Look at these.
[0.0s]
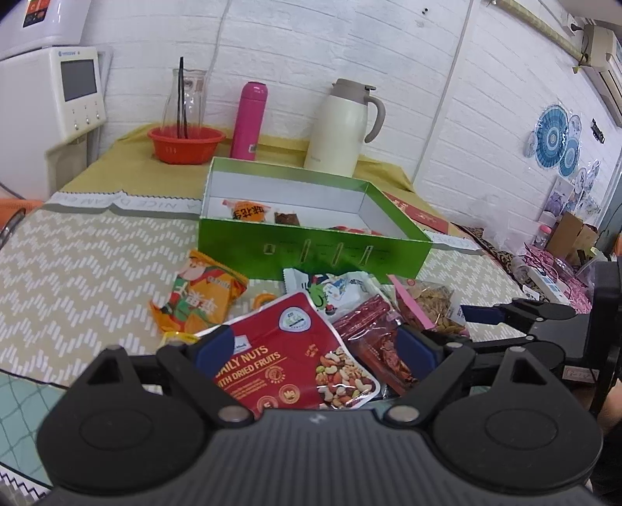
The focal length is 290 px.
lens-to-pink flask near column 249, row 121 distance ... 60.9 centimeters.
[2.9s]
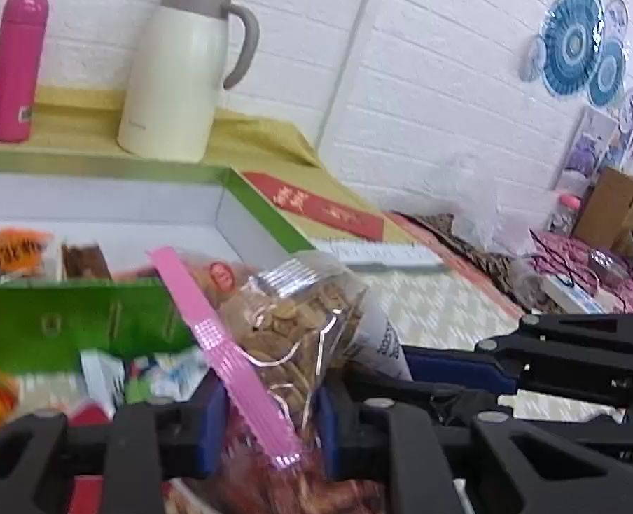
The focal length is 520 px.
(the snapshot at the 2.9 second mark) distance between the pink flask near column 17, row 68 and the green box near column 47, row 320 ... 45.8 centimeters.
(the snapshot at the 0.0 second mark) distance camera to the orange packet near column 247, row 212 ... 34.8 centimeters.
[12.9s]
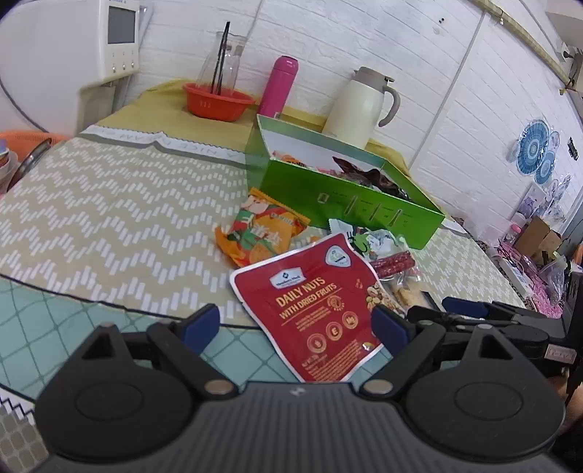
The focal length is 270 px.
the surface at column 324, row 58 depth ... 64.4 centimeters.
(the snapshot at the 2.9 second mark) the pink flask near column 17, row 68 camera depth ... 55.2 centimeters.
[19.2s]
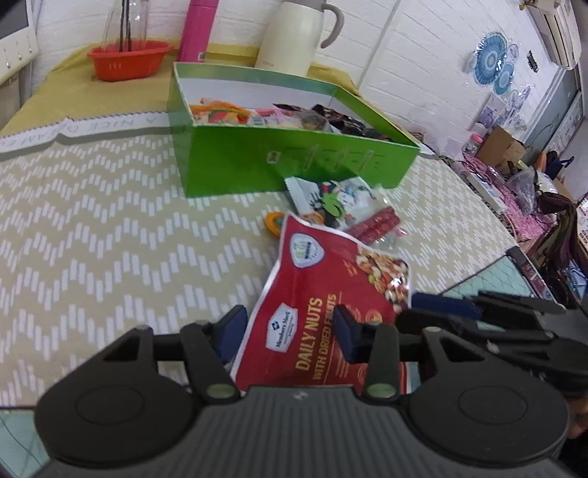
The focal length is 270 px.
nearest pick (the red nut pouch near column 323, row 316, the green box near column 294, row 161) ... The red nut pouch.
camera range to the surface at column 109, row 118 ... 26.5 centimeters.
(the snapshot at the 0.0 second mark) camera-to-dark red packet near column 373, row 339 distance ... 25.3 centimeters.
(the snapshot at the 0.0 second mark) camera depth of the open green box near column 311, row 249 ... 30.6 centimeters.
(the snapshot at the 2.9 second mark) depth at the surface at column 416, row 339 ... 47.5 centimeters.
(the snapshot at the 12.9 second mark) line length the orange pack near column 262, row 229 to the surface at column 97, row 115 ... 64.5 centimeters.
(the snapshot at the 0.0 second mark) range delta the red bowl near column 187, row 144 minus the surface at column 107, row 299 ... 29.7 centimeters.
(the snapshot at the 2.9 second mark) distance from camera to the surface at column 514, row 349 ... 18.9 centimeters.
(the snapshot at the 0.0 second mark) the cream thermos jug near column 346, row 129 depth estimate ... 64.7 centimeters.
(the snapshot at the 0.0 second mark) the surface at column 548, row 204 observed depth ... 113.8 centimeters.
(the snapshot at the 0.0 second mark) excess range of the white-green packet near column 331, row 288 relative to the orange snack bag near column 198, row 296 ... 4.7 centimeters.
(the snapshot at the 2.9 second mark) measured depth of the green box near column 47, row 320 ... 26.5 centimeters.
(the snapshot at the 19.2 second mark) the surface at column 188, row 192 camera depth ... 21.4 centimeters.
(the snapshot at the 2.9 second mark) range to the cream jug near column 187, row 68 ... 64.8 centimeters.
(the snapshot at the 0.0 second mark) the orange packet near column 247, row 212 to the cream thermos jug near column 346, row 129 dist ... 42.2 centimeters.
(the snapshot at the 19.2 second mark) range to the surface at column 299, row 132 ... 21.7 centimeters.
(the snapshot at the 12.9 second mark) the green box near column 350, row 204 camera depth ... 32.0 centimeters.
